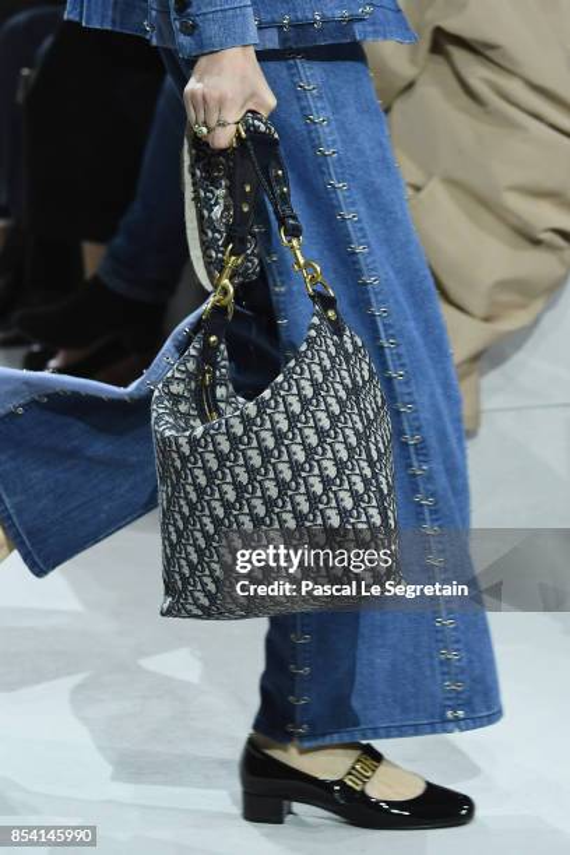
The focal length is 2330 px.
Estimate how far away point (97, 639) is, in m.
3.25
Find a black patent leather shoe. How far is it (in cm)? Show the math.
Pixel: (344, 794)
Edges: (240, 777), (472, 813)
Size in pixels = sqrt((472 - 240)^2 + (813 - 777)^2) = 235 px
Actual size ≈ 26.5 cm
Distance = focal length * actual size / size in pixels = 2330 * 26.5 / 235 = 262.7 cm
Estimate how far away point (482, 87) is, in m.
3.21
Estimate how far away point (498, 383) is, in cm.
341.1
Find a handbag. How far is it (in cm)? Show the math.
Pixel: (270, 433)
Edges: (253, 111), (278, 614)
Size in pixels = sqrt((278 - 253)^2 + (614 - 111)^2) = 504 px
Actual size ≈ 50.0 cm
Distance = focal length * actual size / size in pixels = 2330 * 50.0 / 504 = 231.2 cm
